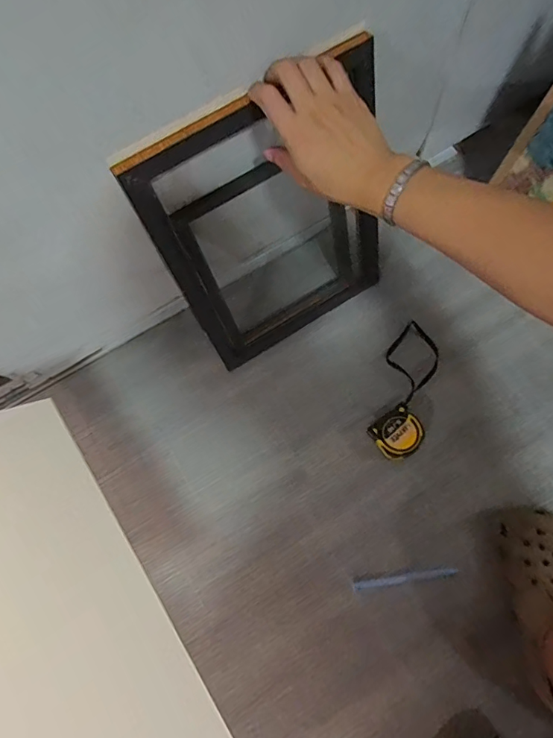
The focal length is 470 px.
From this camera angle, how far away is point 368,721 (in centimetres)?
59.8

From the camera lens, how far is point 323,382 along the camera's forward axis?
728mm

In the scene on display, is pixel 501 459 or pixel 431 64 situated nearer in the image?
pixel 431 64

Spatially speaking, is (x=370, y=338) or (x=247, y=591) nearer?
(x=247, y=591)

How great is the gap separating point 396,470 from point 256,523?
8.61 inches

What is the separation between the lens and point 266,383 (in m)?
0.721

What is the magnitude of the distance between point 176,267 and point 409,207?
27.8 cm

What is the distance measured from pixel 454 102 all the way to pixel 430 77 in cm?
8.9

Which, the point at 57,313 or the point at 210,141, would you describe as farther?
the point at 57,313

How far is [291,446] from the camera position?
2.279 feet

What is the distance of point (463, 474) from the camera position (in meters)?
0.672

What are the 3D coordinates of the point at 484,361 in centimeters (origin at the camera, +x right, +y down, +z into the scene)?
(32.5, -1.2, 72.9)

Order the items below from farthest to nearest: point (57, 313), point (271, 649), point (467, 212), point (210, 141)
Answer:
point (271, 649), point (57, 313), point (210, 141), point (467, 212)

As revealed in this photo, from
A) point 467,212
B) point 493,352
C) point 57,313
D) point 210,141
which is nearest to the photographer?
point 467,212

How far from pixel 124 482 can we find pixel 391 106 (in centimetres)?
65.5

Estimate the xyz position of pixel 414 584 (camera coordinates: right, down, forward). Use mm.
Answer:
(188, 294, 637)

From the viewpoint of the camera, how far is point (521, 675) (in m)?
0.590

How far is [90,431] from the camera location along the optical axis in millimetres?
703

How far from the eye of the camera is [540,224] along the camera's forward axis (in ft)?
1.062

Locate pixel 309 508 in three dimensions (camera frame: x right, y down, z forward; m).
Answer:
(0.048, 0.201, 0.670)

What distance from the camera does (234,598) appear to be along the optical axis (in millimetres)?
643

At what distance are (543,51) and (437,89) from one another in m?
0.177

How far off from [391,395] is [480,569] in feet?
0.876
